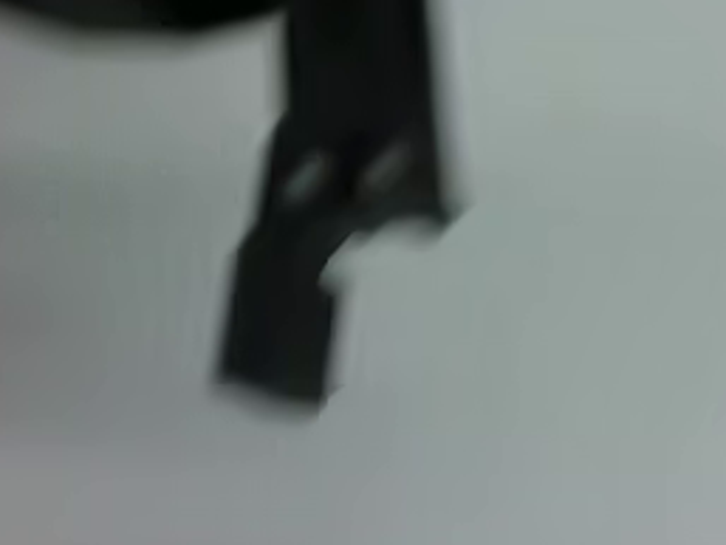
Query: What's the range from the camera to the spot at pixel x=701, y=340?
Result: 0.363 m
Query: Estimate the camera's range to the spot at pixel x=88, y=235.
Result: 0.374 m
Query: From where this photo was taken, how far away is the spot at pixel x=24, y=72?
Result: 0.406 m
